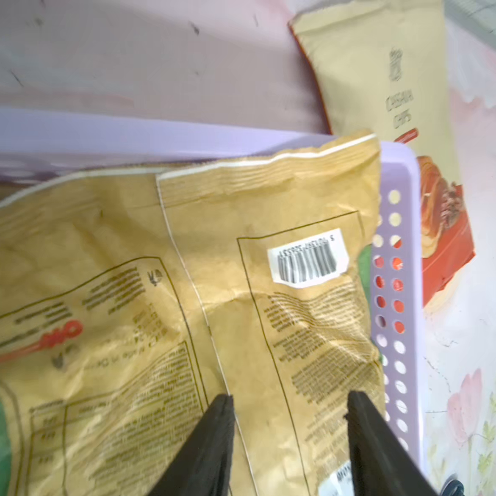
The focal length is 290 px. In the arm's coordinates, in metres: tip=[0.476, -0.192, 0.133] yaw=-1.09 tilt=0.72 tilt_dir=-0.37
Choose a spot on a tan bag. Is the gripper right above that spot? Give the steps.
Tan bag: at (91, 299)
Where the gripper would land: (230, 355)
Error right in the image ≈ -0.056 m
Error up in the image ≈ 0.033 m
Image right, in the arm's axes = (cos(yaw), sin(yaw)) = (cos(-1.09), sin(-1.09)) = (0.462, -0.887)
Image up, in the arm's axes = (-sin(yaw), cos(yaw)) = (0.887, 0.462)
Move = error right × image right + error up × image up = -0.056 × (0.462, -0.887) + 0.033 × (0.887, 0.462) = (0.003, 0.065) m
New position = tip + move = (0.476, -0.192) + (0.003, 0.065) = (0.479, -0.127) m
Length of the move = √(0.003² + 0.065²) = 0.065 m
Lined up (within 0.02 m)? 0.065 ≥ 0.02, so no
